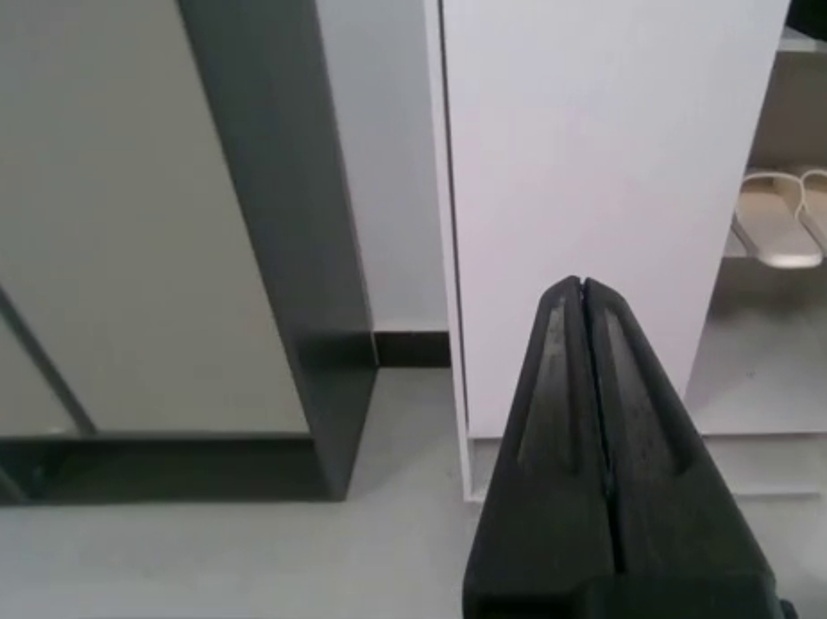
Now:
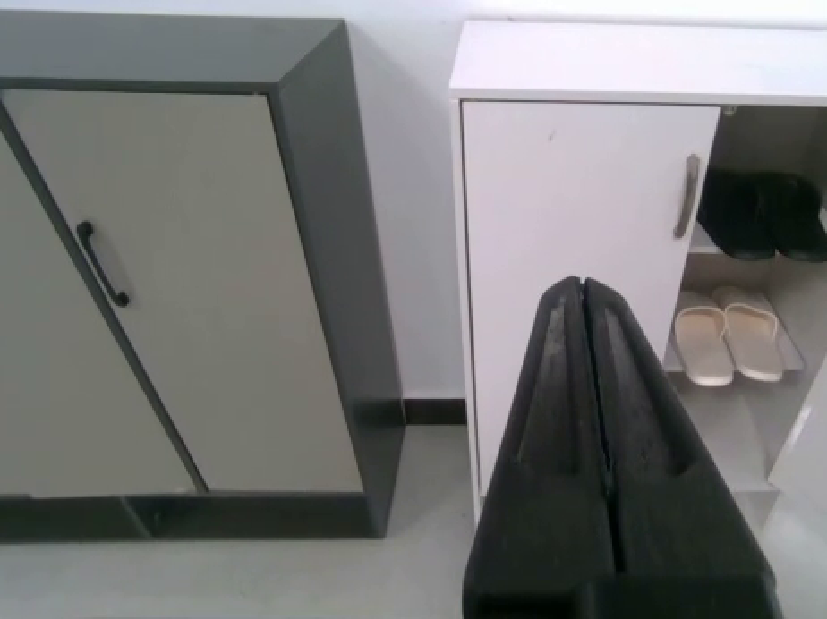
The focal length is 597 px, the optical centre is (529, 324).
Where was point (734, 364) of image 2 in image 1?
[820, 244]
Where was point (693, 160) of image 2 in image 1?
out of view
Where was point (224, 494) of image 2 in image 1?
[118, 437]
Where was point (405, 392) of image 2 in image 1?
[376, 324]
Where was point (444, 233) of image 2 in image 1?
[420, 86]
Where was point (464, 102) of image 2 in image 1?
out of view
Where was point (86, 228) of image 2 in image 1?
out of view
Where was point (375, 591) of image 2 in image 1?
[328, 571]
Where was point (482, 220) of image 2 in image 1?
out of view
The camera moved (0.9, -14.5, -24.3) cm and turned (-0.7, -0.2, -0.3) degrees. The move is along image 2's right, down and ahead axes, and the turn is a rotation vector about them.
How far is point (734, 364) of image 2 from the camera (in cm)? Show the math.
Match in image 1: (820, 244)
Lens distortion: small
Without the rotation = (820, 244) rotated by (0.7, 0.2, 0.3) degrees = (824, 238)
Parallax in y = 238 - 364 = -126 px
Pixels from centre = 238 - 324 = -86 px
Depth = (focal length * move down - pixels from centre * move ahead) / parallax = (597 * (-14.5) - (-86) * (-24.3)) / (-126) = (-8656.5 - 2089.8) / (-126) = -10746.3 / (-126) = 85.3 cm
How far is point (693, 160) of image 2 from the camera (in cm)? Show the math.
Match in image 1: out of view, so can't triangulate
Estimated depth: about 57.8 cm
